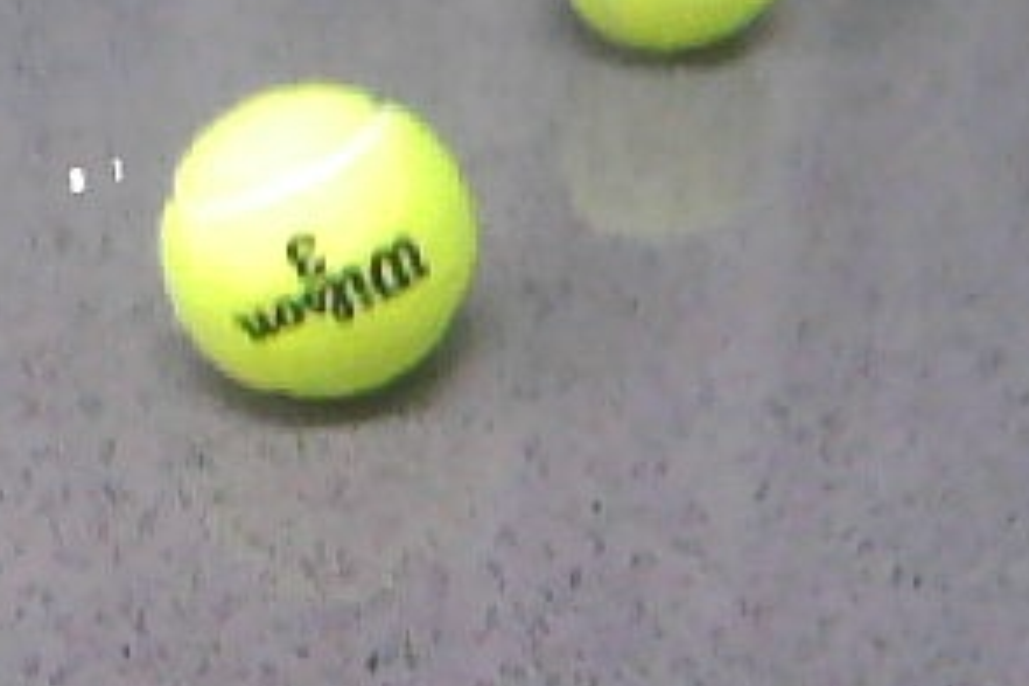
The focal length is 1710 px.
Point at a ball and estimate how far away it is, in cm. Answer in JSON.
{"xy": [320, 232], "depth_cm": 34.1}
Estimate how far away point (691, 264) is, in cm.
41.1
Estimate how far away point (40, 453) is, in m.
0.377
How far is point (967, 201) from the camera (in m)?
0.419
